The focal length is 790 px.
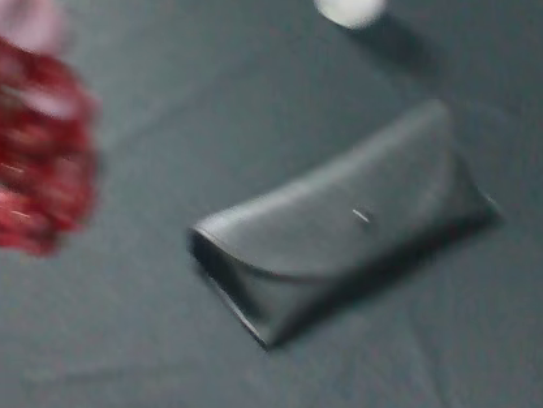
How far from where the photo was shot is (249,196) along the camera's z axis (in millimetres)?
503

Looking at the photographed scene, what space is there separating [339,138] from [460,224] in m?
0.098

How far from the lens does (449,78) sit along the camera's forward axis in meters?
0.553

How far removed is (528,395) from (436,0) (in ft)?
1.006

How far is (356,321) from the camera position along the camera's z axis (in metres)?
0.454

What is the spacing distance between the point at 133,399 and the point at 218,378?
0.046 metres

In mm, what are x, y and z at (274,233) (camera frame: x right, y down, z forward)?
(2, 18, 472)

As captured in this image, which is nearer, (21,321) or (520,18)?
(21,321)

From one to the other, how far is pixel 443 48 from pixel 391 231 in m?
0.162

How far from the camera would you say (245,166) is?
51.7cm

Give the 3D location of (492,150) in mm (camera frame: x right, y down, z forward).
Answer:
(144, -35, 518)

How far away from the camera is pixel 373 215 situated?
1.605 ft

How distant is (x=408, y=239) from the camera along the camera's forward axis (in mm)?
482

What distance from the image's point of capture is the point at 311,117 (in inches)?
21.18

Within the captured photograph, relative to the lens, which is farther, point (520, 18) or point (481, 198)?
point (520, 18)

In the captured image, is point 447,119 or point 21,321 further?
point 447,119

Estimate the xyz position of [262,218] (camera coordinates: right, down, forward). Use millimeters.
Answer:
(-5, 9, 473)

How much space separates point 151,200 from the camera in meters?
0.504

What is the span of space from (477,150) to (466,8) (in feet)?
0.440

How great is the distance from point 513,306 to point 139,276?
0.710 feet

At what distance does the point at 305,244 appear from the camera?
1.559ft
